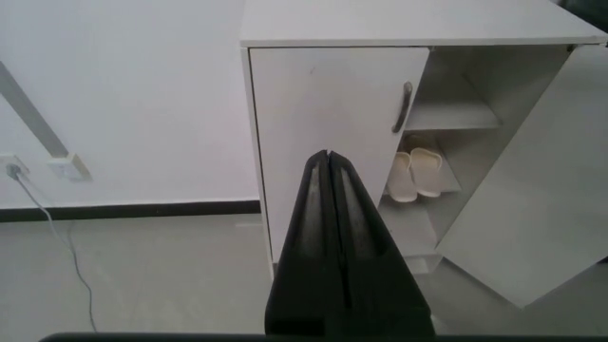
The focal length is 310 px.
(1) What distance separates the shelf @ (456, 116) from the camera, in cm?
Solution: 66.4 cm
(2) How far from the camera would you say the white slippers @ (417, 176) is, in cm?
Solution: 81.9 cm
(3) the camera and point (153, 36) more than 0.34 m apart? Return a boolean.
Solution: true
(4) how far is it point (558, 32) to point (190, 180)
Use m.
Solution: 0.943 m
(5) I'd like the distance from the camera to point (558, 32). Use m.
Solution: 0.443 m
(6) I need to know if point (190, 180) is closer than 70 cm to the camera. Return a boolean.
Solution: false
